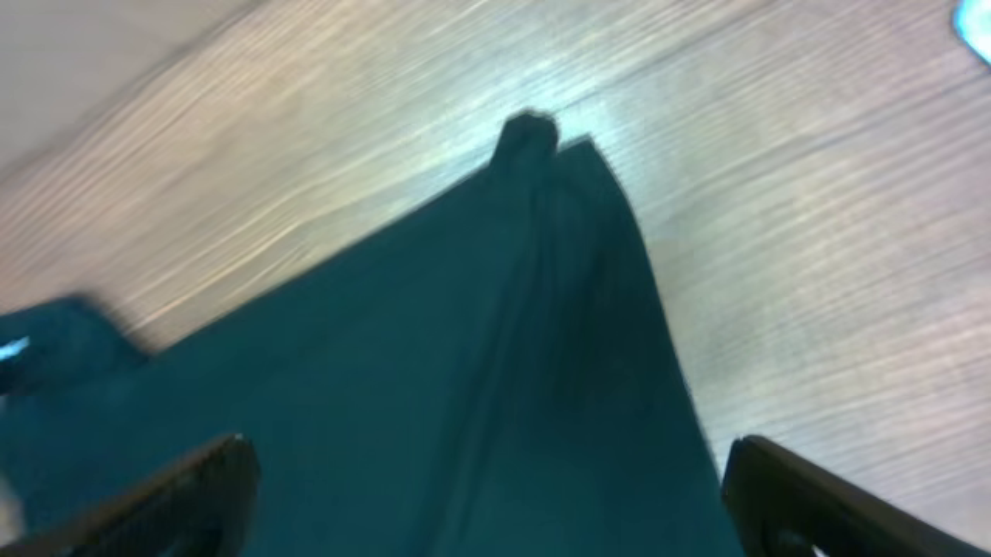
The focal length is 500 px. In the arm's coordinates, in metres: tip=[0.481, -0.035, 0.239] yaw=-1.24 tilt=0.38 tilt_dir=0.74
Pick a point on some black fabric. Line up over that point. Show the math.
Black fabric: pixel (445, 384)
Going straight down, the gripper lands at: (550, 299)
Offset right in the picture ≈ -0.073 m
Offset up in the picture ≈ -0.063 m
Picture right, in the arm's axes = (cos(yaw), sin(yaw)) = (cos(-1.24), sin(-1.24)) = (0.325, -0.946)
Picture up, in the arm's axes = (-sin(yaw), cos(yaw)) = (0.946, 0.325)
Move = offset right × picture right + offset up × picture up = -0.073 × (0.325, -0.946) + (-0.063) × (0.946, 0.325) = (-0.083, 0.049) m
New position = tip + move = (0.481, -0.035) + (-0.083, 0.049) = (0.398, 0.014) m
Length of the move = √((-0.083)² + 0.049²) = 0.096 m
Lined up before the move (within 0.02 m)? 0.096 ≥ 0.02, so no
